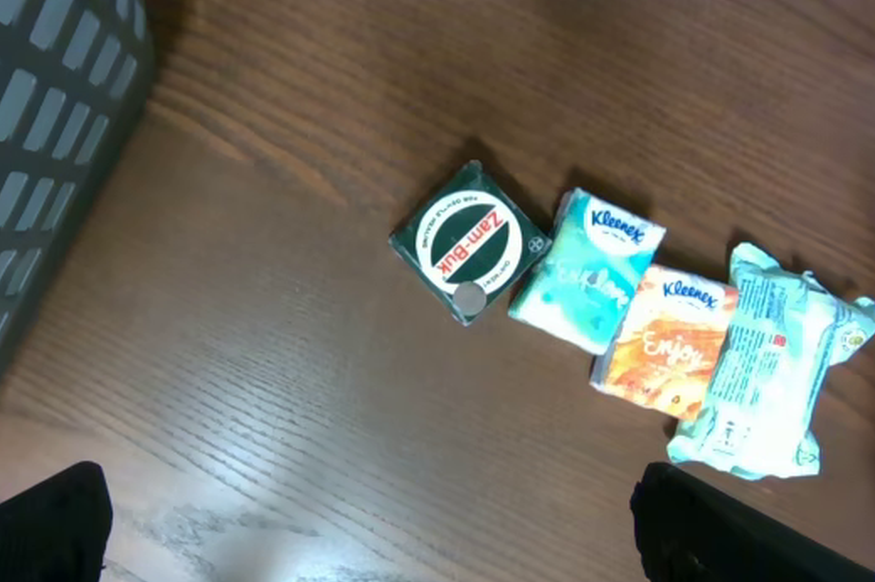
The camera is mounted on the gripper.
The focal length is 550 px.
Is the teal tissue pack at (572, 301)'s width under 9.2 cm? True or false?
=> True
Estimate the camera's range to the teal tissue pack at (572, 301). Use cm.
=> 28.1 cm
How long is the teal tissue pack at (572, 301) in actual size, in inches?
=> 2.9 in
